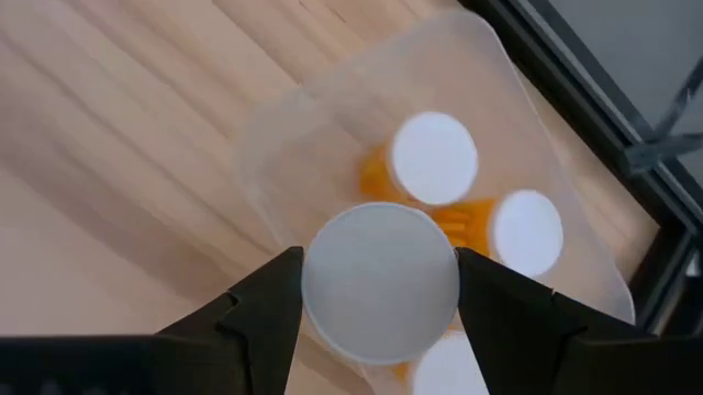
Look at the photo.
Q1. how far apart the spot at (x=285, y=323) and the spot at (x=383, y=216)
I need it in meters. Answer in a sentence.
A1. The vector from the spot at (x=285, y=323) to the spot at (x=383, y=216) has a length of 0.040 m.

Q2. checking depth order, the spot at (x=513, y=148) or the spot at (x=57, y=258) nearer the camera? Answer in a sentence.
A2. When the spot at (x=513, y=148) and the spot at (x=57, y=258) are compared by distance to the camera, the closer is the spot at (x=57, y=258).

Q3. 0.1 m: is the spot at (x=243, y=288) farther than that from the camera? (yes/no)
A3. no

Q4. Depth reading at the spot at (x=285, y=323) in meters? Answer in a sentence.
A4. The camera is separated from the spot at (x=285, y=323) by 0.081 m.

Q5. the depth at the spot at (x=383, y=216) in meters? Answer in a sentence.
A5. The image puts the spot at (x=383, y=216) at a depth of 0.102 m.

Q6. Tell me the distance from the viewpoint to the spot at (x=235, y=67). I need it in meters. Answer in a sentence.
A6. The depth of the spot at (x=235, y=67) is 0.219 m.

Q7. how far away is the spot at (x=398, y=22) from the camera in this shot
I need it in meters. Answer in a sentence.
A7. From the viewpoint of this photo, the spot at (x=398, y=22) is 0.250 m away.

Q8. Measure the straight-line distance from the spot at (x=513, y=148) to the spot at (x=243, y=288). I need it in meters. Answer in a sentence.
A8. Taking depth into account, the spot at (x=513, y=148) and the spot at (x=243, y=288) are 0.248 m apart.

